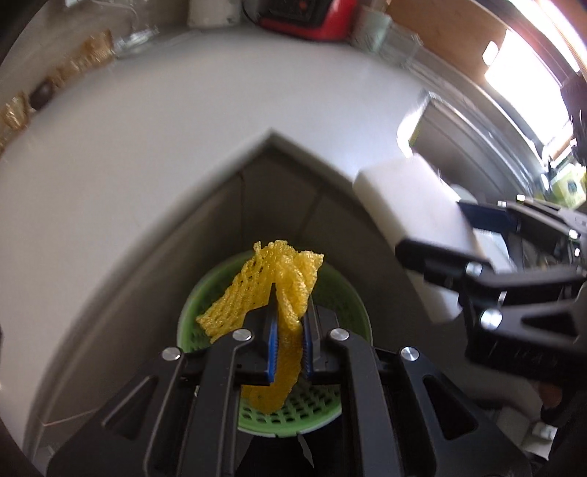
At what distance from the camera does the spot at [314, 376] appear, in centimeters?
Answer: 6.4 cm
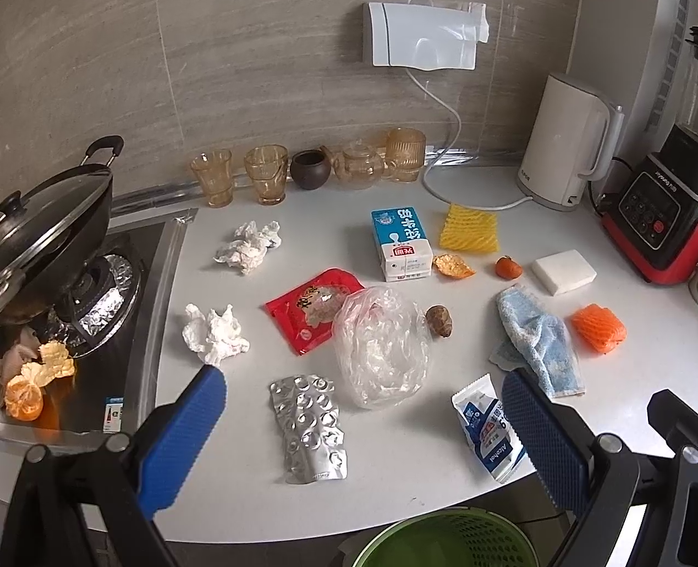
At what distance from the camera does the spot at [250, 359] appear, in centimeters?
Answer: 37.4 cm
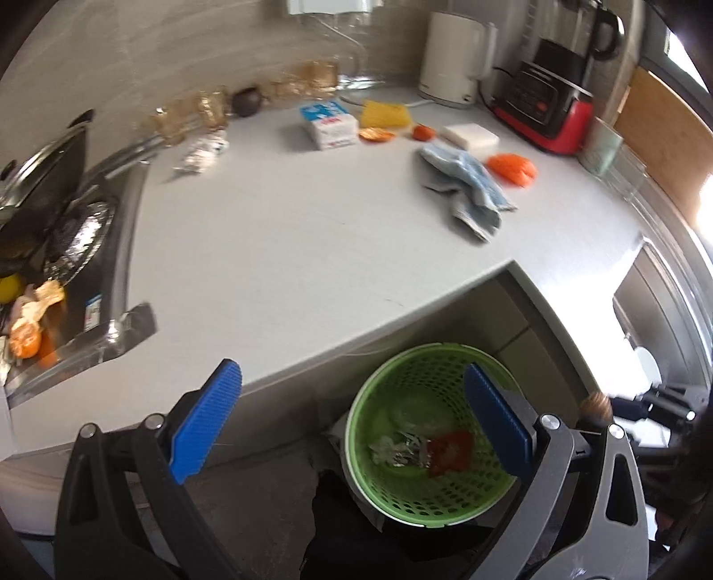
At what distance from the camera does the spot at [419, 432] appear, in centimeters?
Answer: 52.3 cm
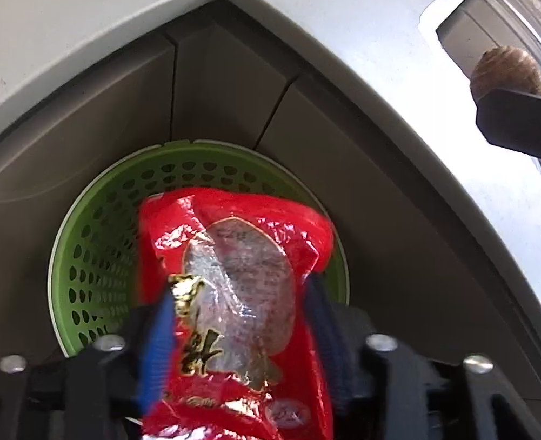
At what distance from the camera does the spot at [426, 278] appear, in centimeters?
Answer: 27.6 cm
